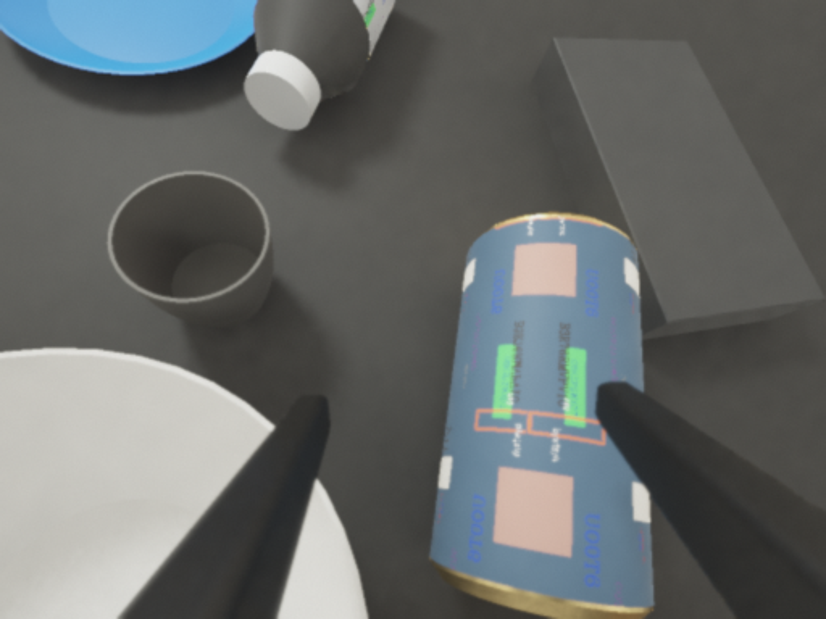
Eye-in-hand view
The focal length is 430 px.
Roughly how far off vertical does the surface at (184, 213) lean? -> around 7 degrees
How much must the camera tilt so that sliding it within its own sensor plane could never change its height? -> around 23 degrees
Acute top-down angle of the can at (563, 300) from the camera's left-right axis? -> around 81 degrees
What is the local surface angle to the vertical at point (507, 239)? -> around 40 degrees
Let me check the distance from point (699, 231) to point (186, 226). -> around 22.7 centimeters
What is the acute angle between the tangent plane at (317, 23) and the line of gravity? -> around 54 degrees
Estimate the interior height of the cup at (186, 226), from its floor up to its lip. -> around 4.0 centimeters
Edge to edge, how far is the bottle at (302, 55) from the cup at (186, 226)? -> around 5.7 centimeters
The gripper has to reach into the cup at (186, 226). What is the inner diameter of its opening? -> around 4.7 centimeters
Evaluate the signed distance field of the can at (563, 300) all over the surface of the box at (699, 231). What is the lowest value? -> around 1.8 centimeters
